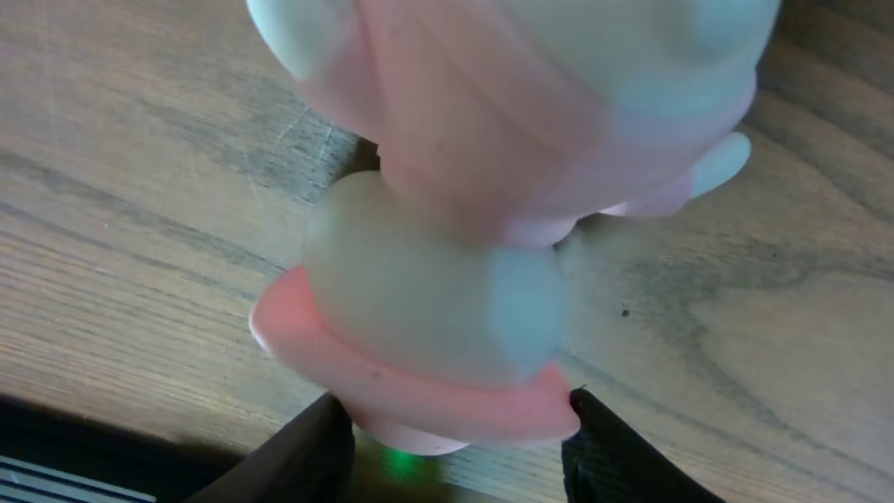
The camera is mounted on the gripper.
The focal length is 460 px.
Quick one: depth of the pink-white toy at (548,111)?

Close to 6.2 centimeters.

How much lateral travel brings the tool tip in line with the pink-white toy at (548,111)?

Looks like 1.4 centimeters to the right.

